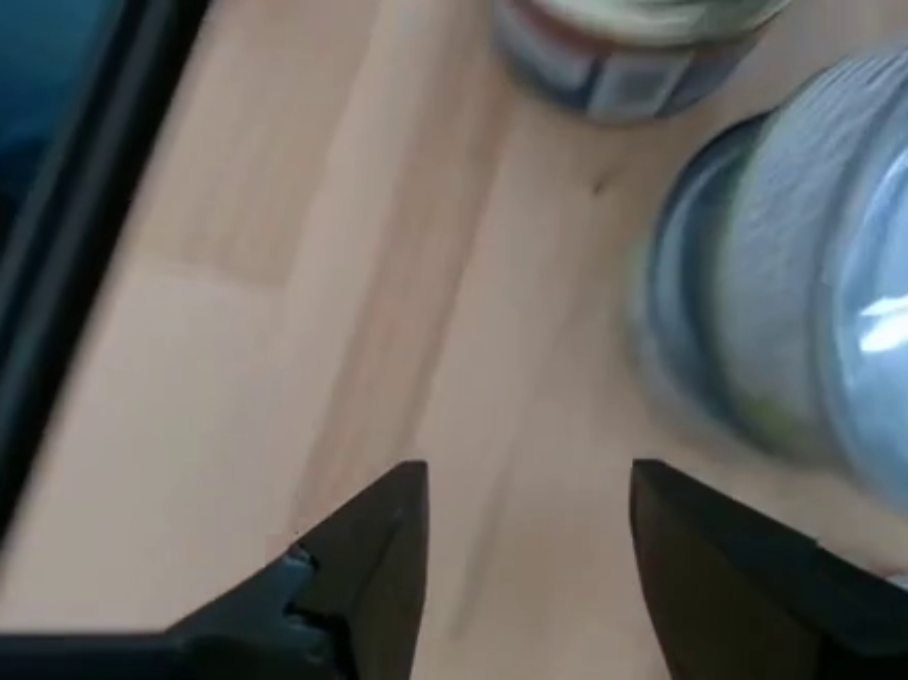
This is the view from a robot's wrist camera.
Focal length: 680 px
Operator: With respect to the gripper, is the plain-lidded tin @ (x=620, y=59) located on the left or on the right?
Robot: Right.
Operator: If the gripper moves 20 centimetres in the direction it points, is it still short of the plain-lidded tin @ (x=620, y=59), or not? Answer yes or no.
Robot: No.
Operator: how much up/down does the arm need to go, in the gripper's own frame, to face the plain-lidded tin @ (x=620, y=59) straight on
Use centimetres. Spell it out.
Robot: Seven centimetres up.
